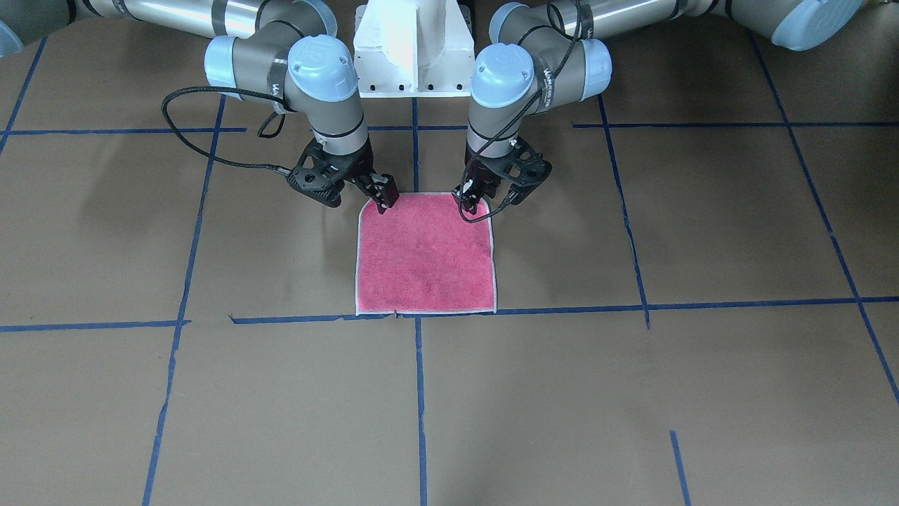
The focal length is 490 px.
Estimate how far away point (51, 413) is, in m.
0.749
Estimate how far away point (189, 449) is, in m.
0.733
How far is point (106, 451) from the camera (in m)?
0.728
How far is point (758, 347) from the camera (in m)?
0.837
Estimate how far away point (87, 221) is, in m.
0.879
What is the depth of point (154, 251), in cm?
85.9
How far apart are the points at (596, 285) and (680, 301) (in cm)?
14.8
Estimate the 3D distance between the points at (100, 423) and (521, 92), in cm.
79.1
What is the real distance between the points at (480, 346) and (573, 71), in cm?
44.5
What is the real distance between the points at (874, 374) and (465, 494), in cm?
71.7
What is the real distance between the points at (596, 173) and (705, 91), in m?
0.348
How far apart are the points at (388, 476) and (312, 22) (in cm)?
66.9
